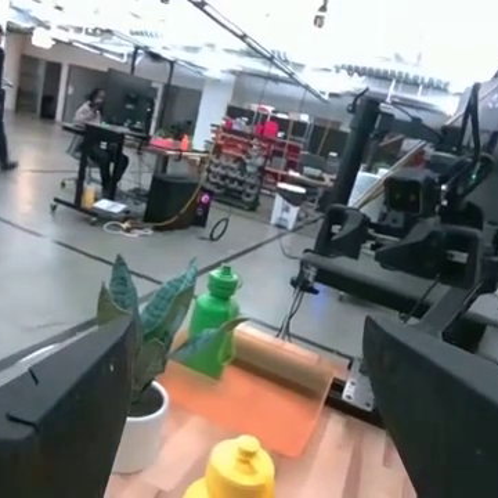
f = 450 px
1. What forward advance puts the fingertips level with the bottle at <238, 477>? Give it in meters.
Estimated 0.136 m.
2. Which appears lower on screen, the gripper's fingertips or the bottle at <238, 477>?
The bottle at <238, 477> is lower in the shot.
